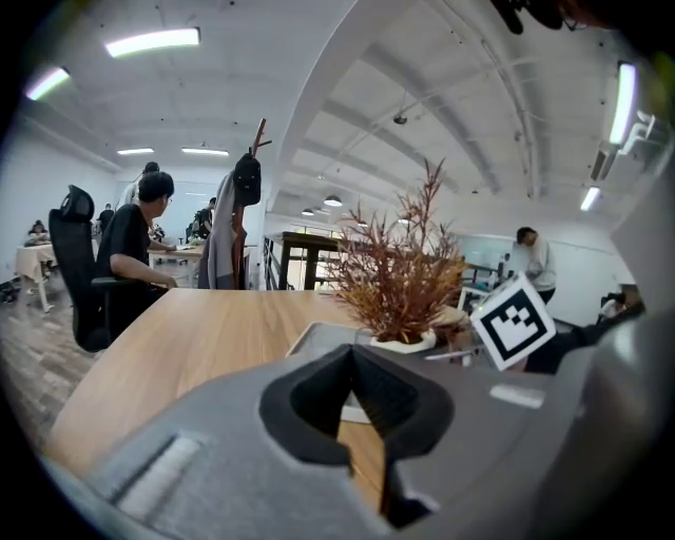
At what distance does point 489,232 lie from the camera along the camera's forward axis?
13.827ft

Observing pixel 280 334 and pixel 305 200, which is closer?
pixel 280 334

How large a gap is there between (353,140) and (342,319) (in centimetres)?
444.3

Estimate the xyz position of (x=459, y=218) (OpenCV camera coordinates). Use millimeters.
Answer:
(4173, -1776, 4889)

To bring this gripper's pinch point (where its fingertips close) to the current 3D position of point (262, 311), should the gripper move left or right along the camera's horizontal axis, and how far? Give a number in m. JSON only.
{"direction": "left", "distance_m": 0.256}

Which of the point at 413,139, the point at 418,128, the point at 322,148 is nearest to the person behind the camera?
the point at 418,128

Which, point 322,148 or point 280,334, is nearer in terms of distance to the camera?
point 280,334

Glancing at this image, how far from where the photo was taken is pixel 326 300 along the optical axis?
0.64m

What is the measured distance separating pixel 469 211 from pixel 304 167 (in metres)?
5.89

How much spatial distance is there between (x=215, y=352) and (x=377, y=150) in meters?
4.83

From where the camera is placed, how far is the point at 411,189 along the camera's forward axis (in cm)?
506.8

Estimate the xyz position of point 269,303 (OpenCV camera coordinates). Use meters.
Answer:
(-0.256, 0.122, 0.511)

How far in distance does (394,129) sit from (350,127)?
979 millimetres

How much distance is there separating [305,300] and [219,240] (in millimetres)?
594

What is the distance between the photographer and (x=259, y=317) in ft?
1.33

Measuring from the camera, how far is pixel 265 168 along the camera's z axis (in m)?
4.02

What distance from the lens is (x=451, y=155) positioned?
309.4cm

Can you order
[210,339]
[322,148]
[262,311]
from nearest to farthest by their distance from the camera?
[210,339] < [262,311] < [322,148]

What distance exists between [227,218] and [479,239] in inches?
282.35

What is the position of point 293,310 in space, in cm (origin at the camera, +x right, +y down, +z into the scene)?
(-16.2, 13.9, 49.1)

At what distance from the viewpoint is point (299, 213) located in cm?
596.2

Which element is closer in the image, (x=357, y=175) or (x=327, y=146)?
(x=327, y=146)

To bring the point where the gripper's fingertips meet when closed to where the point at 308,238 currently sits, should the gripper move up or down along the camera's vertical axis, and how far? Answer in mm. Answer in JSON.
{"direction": "up", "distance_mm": 204}

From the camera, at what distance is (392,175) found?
191.84 inches

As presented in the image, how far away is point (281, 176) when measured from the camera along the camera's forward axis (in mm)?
2659

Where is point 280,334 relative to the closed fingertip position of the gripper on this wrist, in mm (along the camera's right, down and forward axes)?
(-159, 106, 236)

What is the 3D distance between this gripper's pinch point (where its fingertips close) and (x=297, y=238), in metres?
0.74
